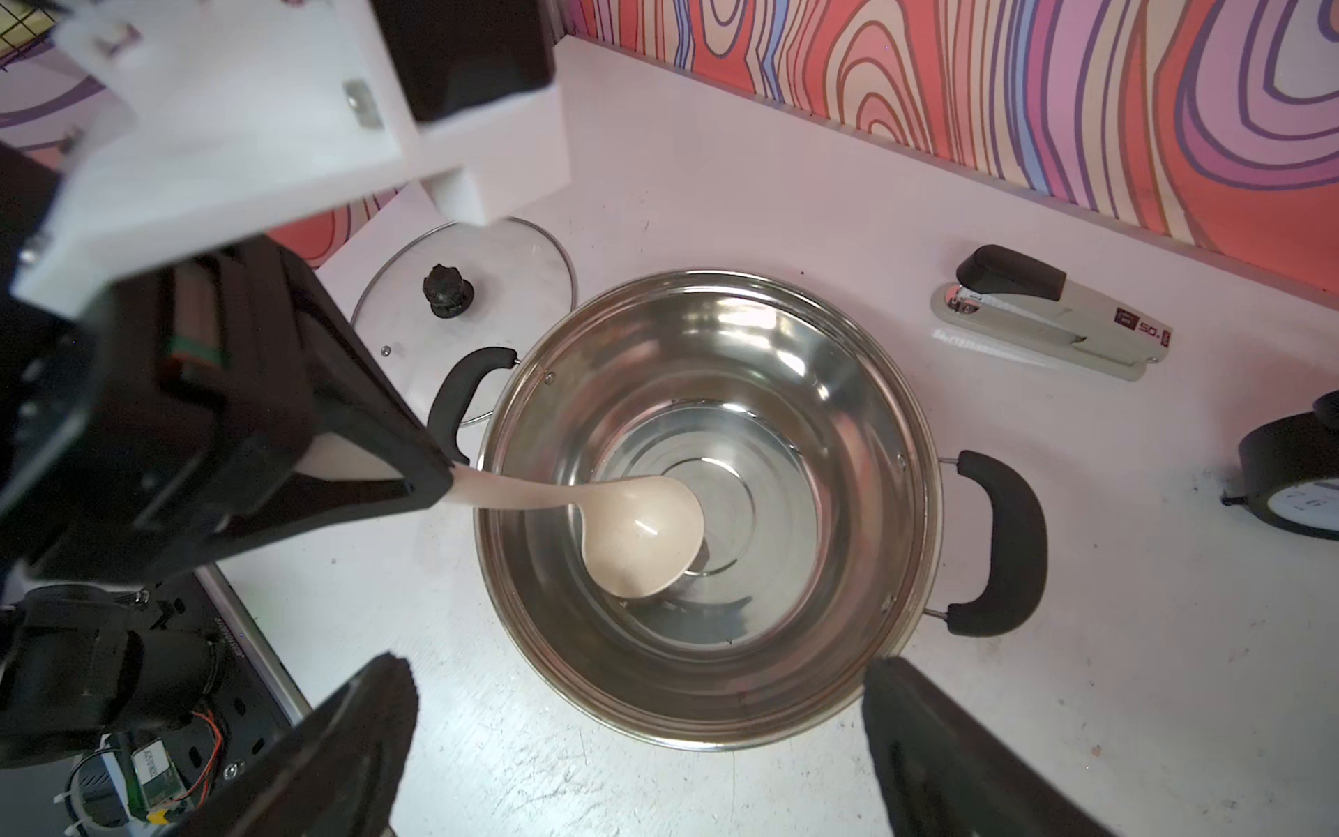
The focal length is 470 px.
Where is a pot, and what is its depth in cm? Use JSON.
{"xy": [708, 379], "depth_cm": 39.1}
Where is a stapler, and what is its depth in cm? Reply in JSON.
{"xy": [1015, 300], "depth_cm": 36.4}
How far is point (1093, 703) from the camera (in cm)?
29.4
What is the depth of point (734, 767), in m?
0.307
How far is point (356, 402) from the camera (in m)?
0.116
